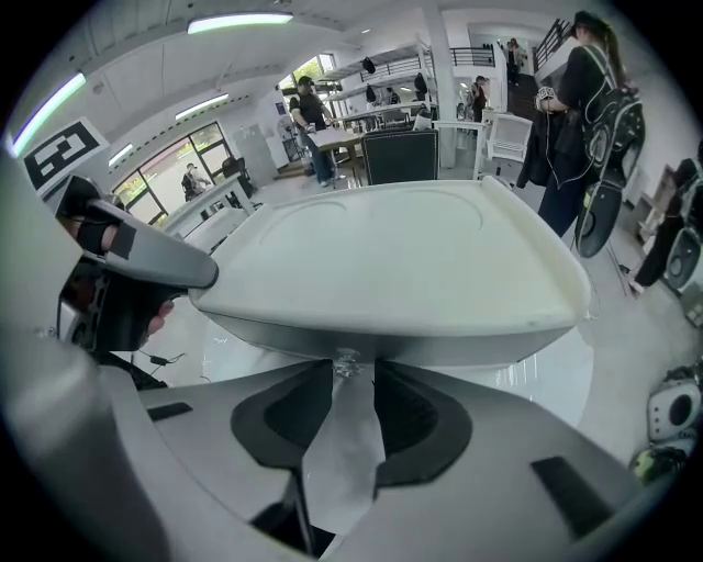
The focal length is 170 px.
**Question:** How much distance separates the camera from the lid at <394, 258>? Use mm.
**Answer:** approximately 82 millimeters

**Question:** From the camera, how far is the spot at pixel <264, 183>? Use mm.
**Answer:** approximately 4153 millimeters

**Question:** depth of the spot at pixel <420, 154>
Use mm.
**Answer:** approximately 150 millimeters

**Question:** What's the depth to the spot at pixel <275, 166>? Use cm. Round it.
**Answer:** approximately 417 centimeters

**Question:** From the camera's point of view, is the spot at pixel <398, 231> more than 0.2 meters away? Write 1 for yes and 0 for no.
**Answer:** 0

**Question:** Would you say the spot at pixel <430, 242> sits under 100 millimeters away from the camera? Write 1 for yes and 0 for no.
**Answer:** 1

